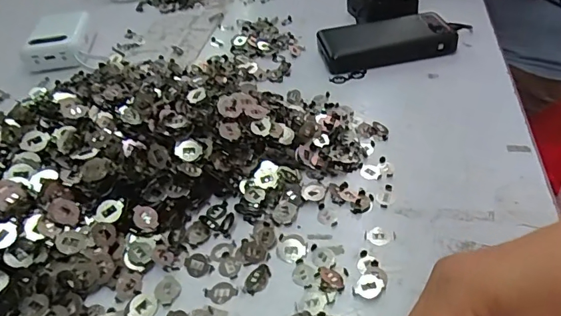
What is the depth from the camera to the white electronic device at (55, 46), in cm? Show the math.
Edges: (22, 46), (87, 46)
True span across the line of sight ~ 8.3 cm
Span in the image = 87 - 22 = 65 px
Focal length ~ 460 px
Distance from the camera = focal length * true span / span in the image = 460 * 8.3 / 65 = 58.7 cm
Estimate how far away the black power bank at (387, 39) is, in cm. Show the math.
Edges: (320, 54), (457, 31)
True span across the line of sight ~ 16.4 cm
Span in the image = sqrt((457 - 320)**2 + (54 - 31)**2) = 139 px
Distance from the camera = focal length * true span / span in the image = 460 * 16.4 / 139 = 54.3 cm
